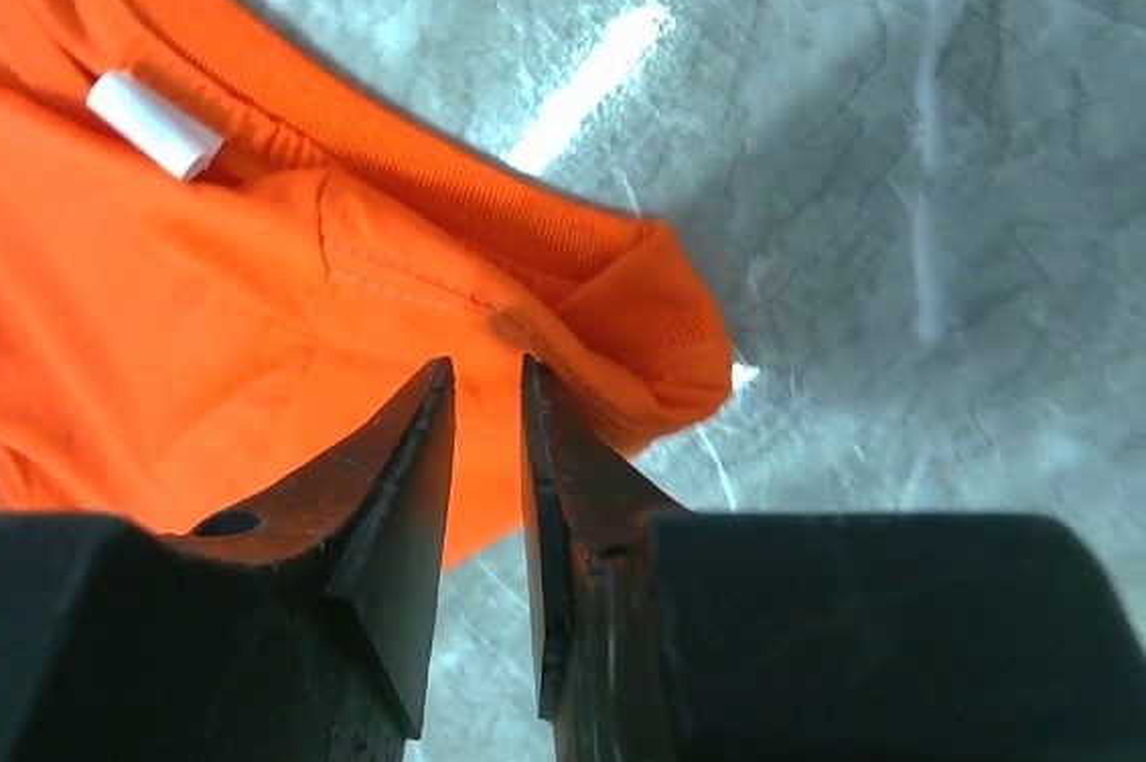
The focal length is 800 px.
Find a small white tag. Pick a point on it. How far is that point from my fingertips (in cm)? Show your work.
Where the fingertips would meet: at (484, 379), depth ≈ 14.9 cm
Small white tag: at (153, 122), depth ≈ 16.3 cm
Forward = object depth − fingertip depth = 16.3 − 14.9 = 1.4 cm
Right of the fingertips ≈ -6.8 cm
Down from the fingertips ≈ -5.1 cm
Straight-line distance = √(forward² + right² + down²) = √(1.4² + (-6.8)² + (-5.1)²) = 8.6 cm
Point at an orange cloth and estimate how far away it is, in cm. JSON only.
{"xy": [128, 339], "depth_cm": 22.1}
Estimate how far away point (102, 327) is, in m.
0.22
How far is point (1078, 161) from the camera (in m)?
0.11
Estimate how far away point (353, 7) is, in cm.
15.2
